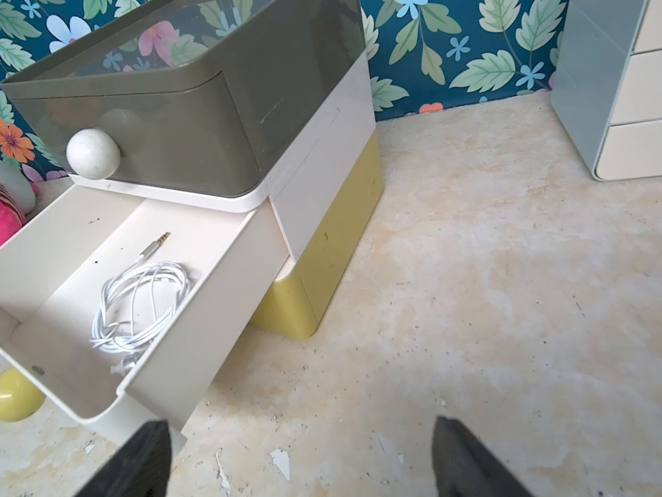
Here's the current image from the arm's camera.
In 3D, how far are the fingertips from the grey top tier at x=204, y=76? It measures 145mm.
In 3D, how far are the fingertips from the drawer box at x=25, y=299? It measures 289mm.
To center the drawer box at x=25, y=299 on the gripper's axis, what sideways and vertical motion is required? You'd move 216mm to the left and 85mm down.
